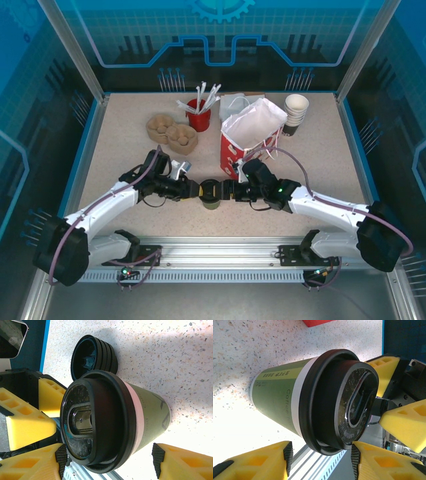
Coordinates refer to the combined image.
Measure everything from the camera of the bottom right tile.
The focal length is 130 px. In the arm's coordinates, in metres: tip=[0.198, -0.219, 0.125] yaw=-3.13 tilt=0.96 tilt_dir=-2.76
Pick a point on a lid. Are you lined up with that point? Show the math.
Lid: at (346, 403)
Where the gripper would land, going straight down: (321, 447)
Offset right in the image: about 0.007 m
Offset up in the image: about 0.033 m
Image right, in the arm's axes = (cos(yaw), sin(yaw)) = (cos(-3.13), sin(-3.13)) = (-1.000, -0.012)
Image up, in the arm's axes = (-sin(yaw), cos(yaw)) = (0.012, -1.000)
Move = offset right * image right + offset up * image up = 0.007 * (-1.000, -0.012) + 0.033 * (0.012, -1.000) = (-0.007, -0.033) m
Target = tip + move = (0.198, -0.219) + (-0.007, -0.033) = (0.191, -0.252) m
Length of the move = sqrt((-0.007)^2 + (-0.033)^2) = 0.034 m
Lined up (within 0.02 m)? 0.034 >= 0.02, so no
